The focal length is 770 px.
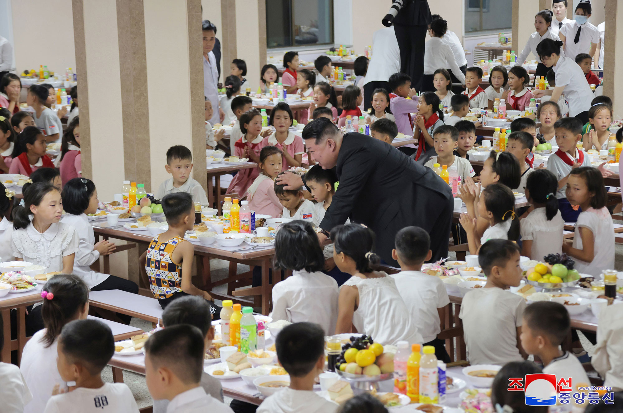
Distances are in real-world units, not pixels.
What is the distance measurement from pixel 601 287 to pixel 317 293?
1.30 metres

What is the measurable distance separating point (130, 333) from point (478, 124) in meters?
5.09

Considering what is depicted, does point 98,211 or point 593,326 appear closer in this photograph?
point 593,326

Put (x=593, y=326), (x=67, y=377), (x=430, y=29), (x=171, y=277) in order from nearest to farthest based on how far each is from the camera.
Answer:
(x=67, y=377), (x=593, y=326), (x=171, y=277), (x=430, y=29)

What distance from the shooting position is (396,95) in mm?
7668

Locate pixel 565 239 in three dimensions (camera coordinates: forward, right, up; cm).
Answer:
(483, 160, -21)

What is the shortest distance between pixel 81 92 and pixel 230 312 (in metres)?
3.16

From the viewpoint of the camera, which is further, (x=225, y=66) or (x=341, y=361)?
(x=225, y=66)

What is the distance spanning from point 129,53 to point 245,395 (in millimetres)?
3431

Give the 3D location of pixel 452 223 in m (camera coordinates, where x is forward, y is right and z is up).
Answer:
(5.68, 1.04, -0.13)

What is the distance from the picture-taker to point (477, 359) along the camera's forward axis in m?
3.15

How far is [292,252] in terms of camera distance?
3379 millimetres

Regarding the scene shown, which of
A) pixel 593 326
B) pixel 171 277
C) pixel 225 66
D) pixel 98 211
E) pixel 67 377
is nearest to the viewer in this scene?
pixel 67 377

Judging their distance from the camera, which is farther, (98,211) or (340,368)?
(98,211)

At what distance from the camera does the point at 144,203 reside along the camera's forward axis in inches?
207

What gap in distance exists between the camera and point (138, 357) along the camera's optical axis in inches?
121

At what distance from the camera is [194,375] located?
2.38 metres

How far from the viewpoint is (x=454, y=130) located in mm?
5789

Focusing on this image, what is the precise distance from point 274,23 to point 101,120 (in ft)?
30.5

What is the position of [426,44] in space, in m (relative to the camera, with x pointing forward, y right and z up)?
(10.00, 1.50, 2.12)

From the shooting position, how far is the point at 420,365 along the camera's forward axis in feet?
8.28

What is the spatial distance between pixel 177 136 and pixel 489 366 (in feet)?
11.9

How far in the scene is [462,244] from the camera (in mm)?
5477
